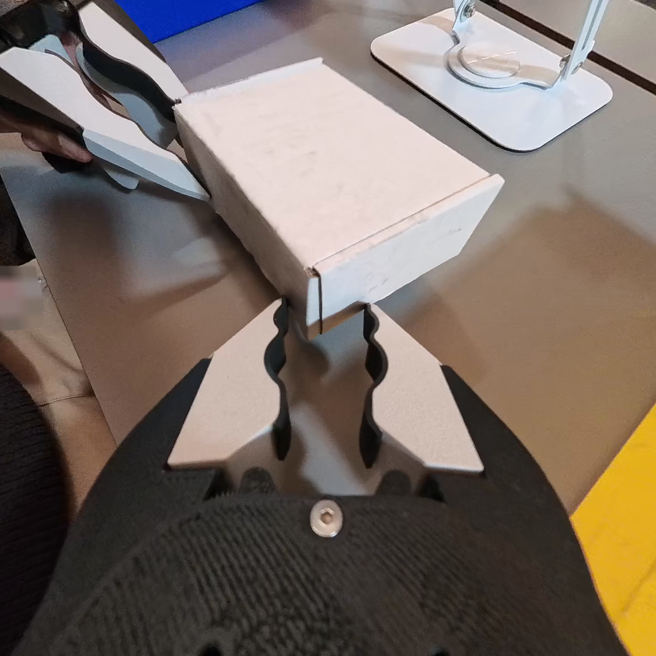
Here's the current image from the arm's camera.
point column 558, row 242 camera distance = 218mm
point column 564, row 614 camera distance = 40mm
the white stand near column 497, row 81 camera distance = 282mm
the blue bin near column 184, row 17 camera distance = 312mm
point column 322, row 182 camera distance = 132mm
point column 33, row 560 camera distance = 169mm
